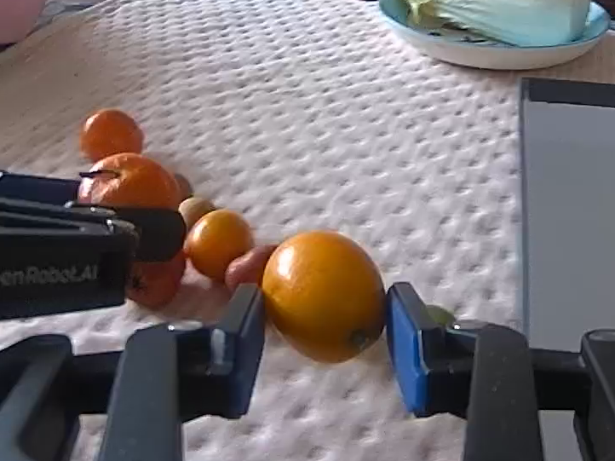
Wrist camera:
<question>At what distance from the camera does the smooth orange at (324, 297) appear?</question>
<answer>roughly 13.7 cm</answer>
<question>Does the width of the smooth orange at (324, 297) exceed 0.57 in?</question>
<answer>yes</answer>
